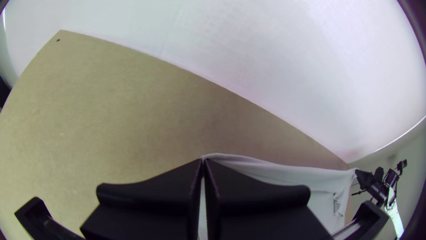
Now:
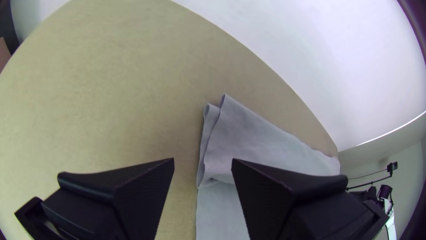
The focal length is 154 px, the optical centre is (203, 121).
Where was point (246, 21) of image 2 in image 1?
[261, 74]
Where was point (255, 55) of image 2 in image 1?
[271, 115]
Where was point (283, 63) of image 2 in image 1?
[302, 114]
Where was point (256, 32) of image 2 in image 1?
[273, 86]
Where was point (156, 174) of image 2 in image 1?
on the gripper
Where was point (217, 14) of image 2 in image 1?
[218, 67]
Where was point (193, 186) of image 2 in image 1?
out of view
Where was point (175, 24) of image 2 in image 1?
[157, 113]
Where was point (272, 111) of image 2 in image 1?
hidden
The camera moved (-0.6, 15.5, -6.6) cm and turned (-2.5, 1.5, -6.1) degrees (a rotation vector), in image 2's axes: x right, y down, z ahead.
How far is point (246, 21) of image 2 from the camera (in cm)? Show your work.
Same point in image 1: (261, 74)
Lens distortion: too large to triangulate
Depth ≈ 28.7 cm
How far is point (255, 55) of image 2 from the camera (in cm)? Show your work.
Same point in image 1: (271, 115)
Lens distortion: too large to triangulate
Depth ≈ 34.6 cm
